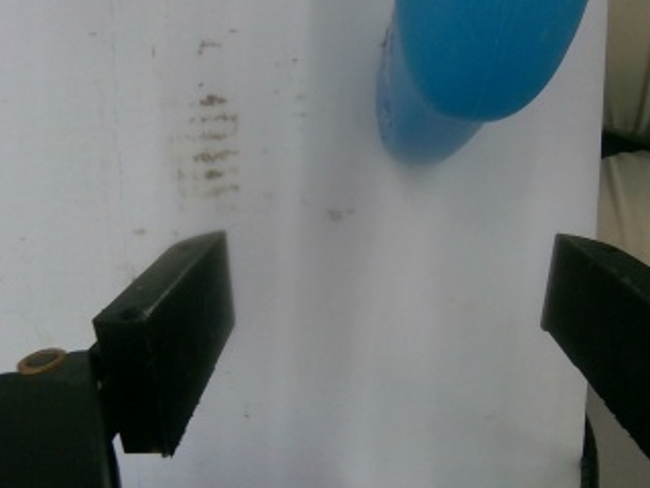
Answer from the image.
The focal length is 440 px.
Depth estimate for the bottle at pixel (468, 70), please. [cm]
Answer: 11.5 cm
What's the camera depth reading for the spot at (449, 23)? [cm]
Answer: 10.9 cm
Measure the straight-line distance from the spot at (382, 184) to the bottle at pixel (468, 70). [cm]
Answer: 15.7 cm
Give the depth of the spot at (561, 25) relative to the camera. [cm]
Answer: 10.7 cm
Checking: how far is the spot at (553, 100) from my camera right now? [cm]
Answer: 25.9 cm
does the spot at (41, 295) exceed 15 cm in distance from the camera
Answer yes or no.
Answer: Yes
